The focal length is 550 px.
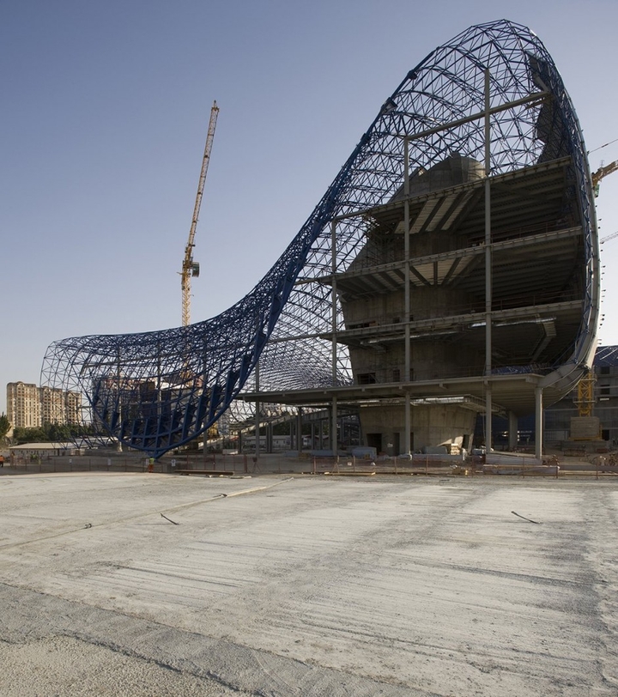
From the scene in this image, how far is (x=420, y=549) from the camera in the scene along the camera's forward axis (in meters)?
11.2

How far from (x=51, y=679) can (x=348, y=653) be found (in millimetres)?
3081

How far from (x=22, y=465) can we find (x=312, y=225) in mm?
30013

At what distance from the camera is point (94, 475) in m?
33.0

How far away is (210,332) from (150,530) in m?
39.1

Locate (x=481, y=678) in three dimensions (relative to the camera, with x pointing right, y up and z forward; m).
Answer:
(1.72, -3.28, 5.52)

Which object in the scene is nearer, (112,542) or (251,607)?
(251,607)

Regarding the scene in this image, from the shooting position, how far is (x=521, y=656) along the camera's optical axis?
238 inches

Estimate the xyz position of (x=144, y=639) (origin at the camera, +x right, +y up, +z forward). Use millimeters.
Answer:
(-1948, -3454, 6570)

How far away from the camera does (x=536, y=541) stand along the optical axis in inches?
475

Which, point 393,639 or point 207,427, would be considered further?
point 207,427

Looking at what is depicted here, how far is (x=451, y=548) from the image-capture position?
11320mm

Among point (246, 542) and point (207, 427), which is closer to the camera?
point (246, 542)

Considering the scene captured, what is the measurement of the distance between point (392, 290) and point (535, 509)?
112 feet

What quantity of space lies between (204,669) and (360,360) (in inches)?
1833

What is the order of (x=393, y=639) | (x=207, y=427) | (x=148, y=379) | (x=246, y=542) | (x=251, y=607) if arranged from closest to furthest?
1. (x=393, y=639)
2. (x=251, y=607)
3. (x=246, y=542)
4. (x=207, y=427)
5. (x=148, y=379)

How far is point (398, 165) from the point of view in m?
48.7

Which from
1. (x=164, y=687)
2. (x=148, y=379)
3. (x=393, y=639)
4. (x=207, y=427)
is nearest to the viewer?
(x=164, y=687)

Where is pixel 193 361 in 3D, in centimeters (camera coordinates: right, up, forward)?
(-1090, -126, 5234)

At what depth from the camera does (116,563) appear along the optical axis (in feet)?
33.8

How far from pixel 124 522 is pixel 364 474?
17.9 m

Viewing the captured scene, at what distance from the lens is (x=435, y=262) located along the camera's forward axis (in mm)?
42875

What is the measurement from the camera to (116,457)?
58.6 meters
